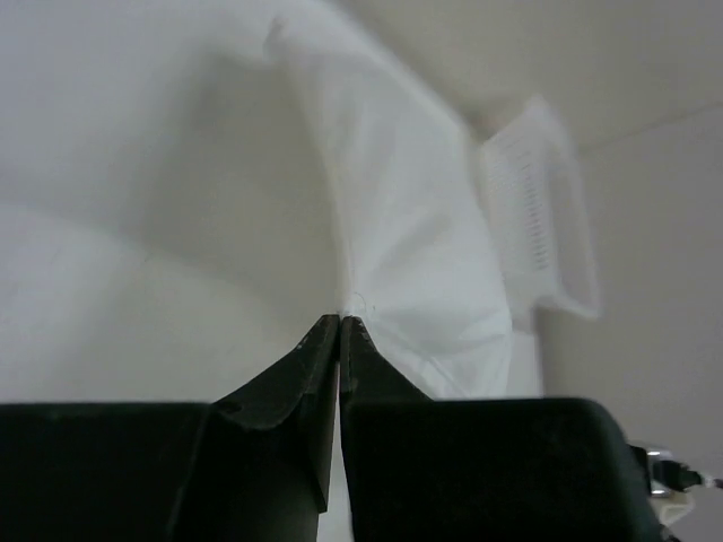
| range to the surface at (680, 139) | 759 mm |
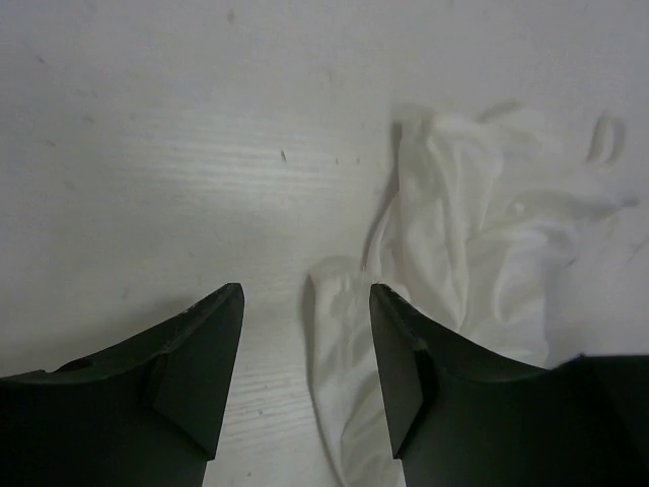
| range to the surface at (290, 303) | 194 mm |
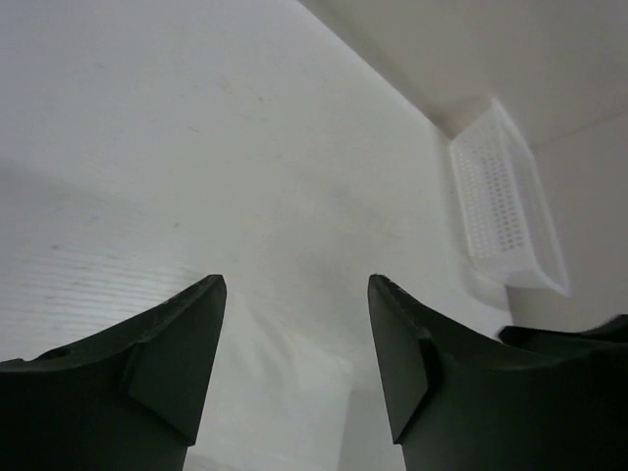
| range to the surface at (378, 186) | 506 mm |
